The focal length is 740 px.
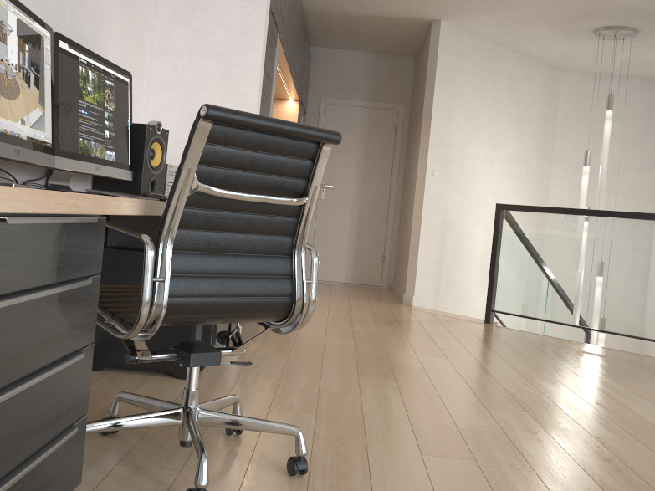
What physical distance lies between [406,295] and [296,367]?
138 inches

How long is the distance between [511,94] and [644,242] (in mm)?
2989

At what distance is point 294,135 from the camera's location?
196 cm

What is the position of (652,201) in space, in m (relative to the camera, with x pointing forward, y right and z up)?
(8.51, 3.72, 0.51)

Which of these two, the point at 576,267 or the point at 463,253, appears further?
the point at 463,253

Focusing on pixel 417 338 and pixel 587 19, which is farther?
pixel 587 19

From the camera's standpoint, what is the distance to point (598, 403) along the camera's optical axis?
3.52 m

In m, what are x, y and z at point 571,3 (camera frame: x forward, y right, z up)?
(6.07, 2.01, 1.99)

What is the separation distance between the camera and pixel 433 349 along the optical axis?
4624 millimetres

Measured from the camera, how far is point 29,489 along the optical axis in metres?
1.35

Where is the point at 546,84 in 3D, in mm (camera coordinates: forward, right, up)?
(8290, 2463, 1815)

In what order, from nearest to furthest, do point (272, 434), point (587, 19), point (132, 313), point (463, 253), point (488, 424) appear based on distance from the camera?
1. point (132, 313)
2. point (272, 434)
3. point (488, 424)
4. point (587, 19)
5. point (463, 253)

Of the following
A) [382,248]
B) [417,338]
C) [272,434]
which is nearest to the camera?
[272,434]

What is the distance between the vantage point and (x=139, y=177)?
10.5 ft

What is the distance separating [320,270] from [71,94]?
20.1 ft

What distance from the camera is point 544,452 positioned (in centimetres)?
263

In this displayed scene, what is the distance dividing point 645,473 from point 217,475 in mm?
1433

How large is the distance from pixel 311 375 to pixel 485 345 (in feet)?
6.05

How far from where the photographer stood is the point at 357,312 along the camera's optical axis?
609 cm

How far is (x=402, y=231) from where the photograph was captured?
315 inches

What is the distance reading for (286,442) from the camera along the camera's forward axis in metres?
2.46

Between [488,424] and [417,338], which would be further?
[417,338]

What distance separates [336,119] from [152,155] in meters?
5.44
